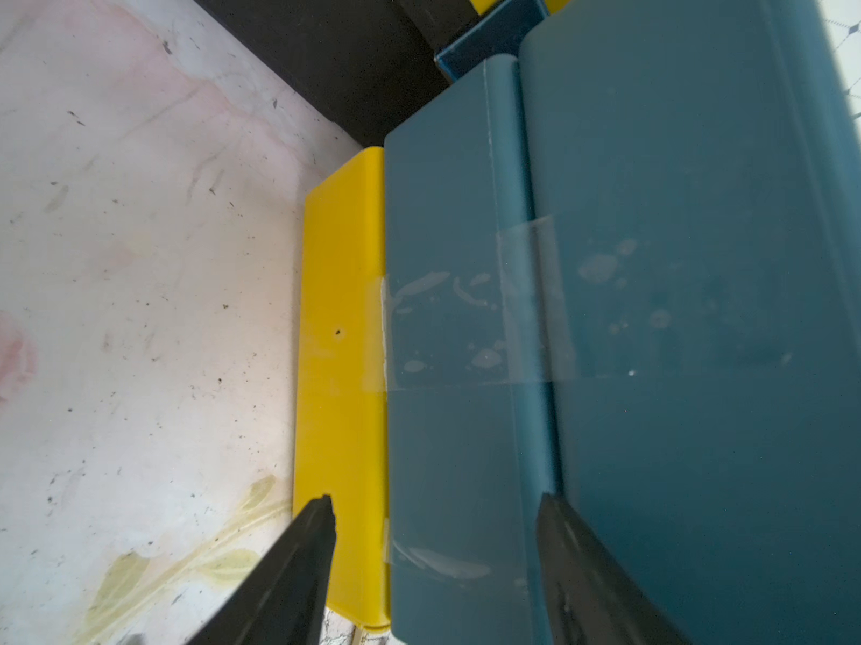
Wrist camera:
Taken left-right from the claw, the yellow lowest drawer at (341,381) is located 46mm left.
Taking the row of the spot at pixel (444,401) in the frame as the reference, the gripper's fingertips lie below it.
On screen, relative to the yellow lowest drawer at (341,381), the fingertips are lower.
